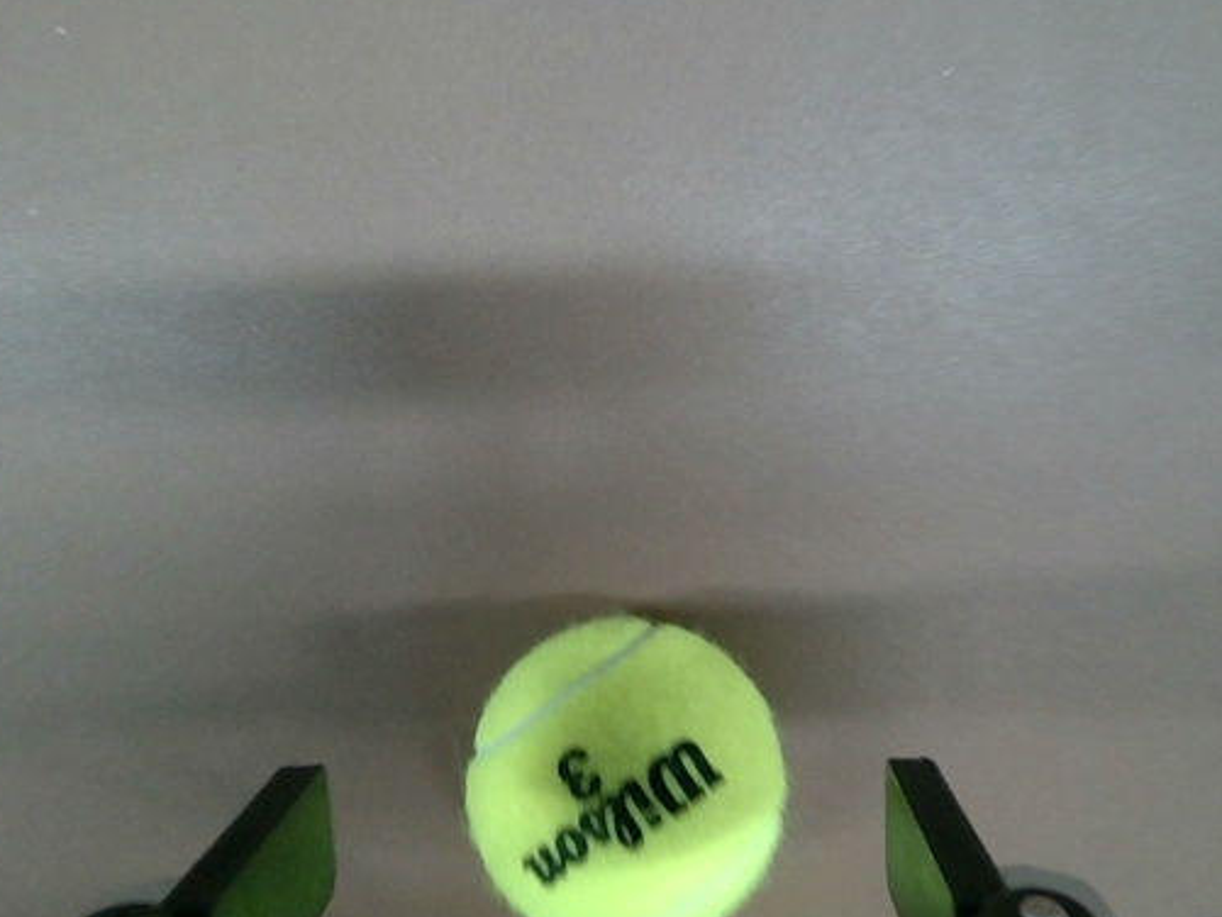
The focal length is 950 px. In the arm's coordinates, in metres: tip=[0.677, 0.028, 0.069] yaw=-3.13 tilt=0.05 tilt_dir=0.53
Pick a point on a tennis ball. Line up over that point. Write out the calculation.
Tennis ball: at (625, 781)
Where the gripper would land: (623, 712)
Offset right in the image ≈ 0.001 m
Offset up in the image ≈ -0.012 m
Image right, in the arm's axes = (cos(yaw), sin(yaw)) = (cos(-3.13), sin(-3.13)) = (-1.000, -0.012)
Image up, in the arm's axes = (-sin(yaw), cos(yaw)) = (0.012, -1.000)
Move = offset right · image right + offset up · image up = 0.001 · (-1.000, -0.012) + (-0.012) · (0.012, -1.000) = (-0.001, 0.012) m
Goal = tip + move = (0.677, 0.028) + (-0.001, 0.012) = (0.676, 0.040) m
Length of the move = √((-0.001)² + 0.012²) = 0.012 m
Already lined up (within 0.02 m)? 0.012 < 0.02, so yes
